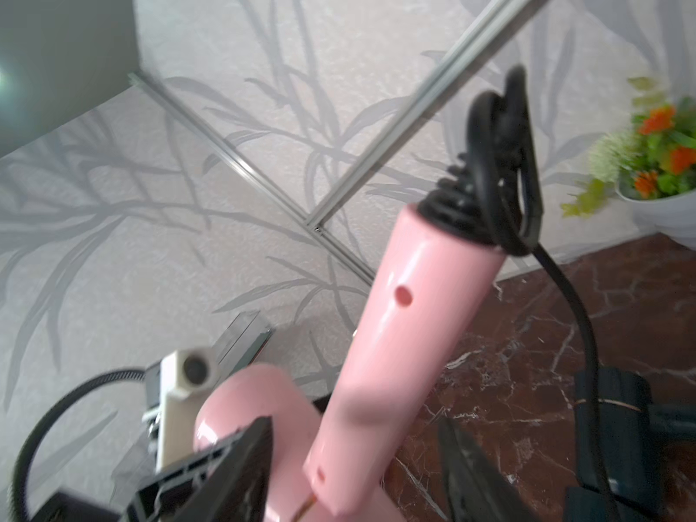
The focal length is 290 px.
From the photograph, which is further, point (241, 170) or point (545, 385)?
point (241, 170)

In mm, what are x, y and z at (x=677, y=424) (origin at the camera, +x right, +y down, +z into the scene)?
(310, 143, 269)

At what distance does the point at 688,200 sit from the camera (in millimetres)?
316

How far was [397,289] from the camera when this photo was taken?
0.086 meters

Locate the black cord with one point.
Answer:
(585, 326)

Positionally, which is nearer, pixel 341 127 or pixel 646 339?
pixel 646 339

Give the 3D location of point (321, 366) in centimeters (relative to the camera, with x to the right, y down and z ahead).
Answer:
(-7.0, 26.2, 77.9)

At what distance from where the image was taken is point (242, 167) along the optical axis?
0.811m

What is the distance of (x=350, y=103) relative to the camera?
0.566 m

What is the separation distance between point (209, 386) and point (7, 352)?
1.919 ft

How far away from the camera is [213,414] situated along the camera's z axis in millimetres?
169

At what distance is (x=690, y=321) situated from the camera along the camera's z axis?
0.340 m

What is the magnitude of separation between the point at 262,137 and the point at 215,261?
309 mm

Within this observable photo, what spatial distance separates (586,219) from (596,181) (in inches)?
3.82

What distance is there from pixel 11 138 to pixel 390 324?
90.3 centimetres

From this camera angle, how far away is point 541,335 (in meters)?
0.484

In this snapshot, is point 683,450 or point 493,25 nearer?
point 683,450

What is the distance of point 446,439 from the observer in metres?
0.086
